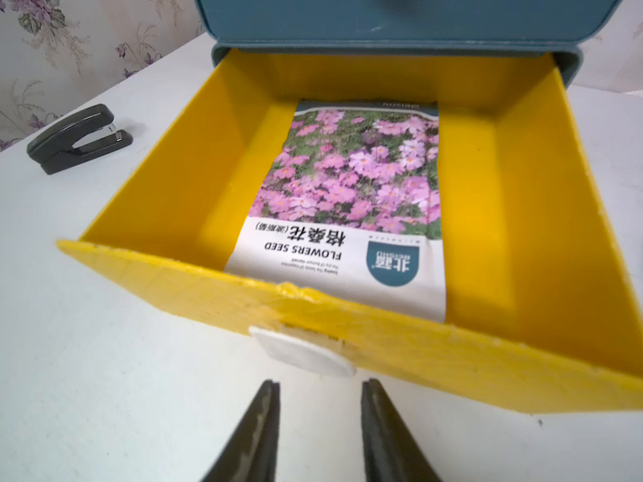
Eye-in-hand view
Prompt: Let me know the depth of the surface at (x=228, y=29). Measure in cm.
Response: Approx. 14.1 cm.

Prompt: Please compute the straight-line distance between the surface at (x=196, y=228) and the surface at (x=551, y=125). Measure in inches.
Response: Approx. 7.6 in.

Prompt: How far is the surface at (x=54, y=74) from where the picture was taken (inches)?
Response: Approx. 16.7 in.

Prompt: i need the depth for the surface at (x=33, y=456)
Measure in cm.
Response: Approx. 17.0 cm.

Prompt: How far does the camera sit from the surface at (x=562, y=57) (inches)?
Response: Approx. 5.4 in.

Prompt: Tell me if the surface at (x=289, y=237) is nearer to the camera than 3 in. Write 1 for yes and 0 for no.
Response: 0

